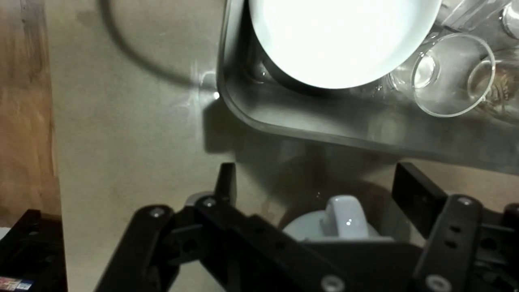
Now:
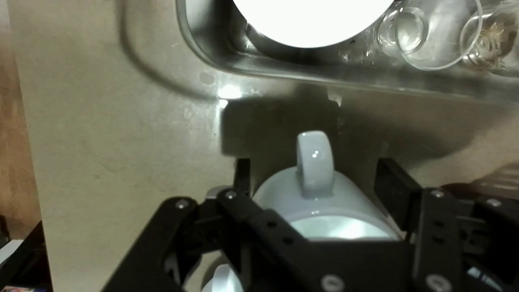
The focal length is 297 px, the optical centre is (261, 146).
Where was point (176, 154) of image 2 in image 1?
hidden
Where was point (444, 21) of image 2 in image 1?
[454, 62]
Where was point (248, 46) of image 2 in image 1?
[264, 74]
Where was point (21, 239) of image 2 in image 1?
[7, 227]
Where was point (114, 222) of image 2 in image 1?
hidden
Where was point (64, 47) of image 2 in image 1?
[101, 99]
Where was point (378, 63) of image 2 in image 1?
[388, 98]
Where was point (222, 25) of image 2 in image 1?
[241, 55]
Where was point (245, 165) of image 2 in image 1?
on the gripper
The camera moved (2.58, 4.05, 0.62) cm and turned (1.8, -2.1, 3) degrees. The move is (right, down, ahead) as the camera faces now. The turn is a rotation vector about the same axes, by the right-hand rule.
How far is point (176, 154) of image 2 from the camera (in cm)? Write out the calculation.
Same point in image 1: hidden, so can't triangulate
Depth ≈ 19.3 cm
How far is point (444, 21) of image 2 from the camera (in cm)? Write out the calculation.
Same point in image 1: (454, 62)
Lens distortion: small
Corrected for the turn = (454, 62) rotated by (-1.8, 2.1, -3) degrees = (463, 60)
Shift in y = 60 − 21 = 39 px
Pixels from centre = 60 − 146 = -86 px
Depth = (focal length × move down − pixels from centre × move ahead) / shift = (297 × 4.05 − (-86) × 0.62) / 39 = (1202.85 − (-53.32)) / 39 = 1256.17 / 39 = 32.2 cm
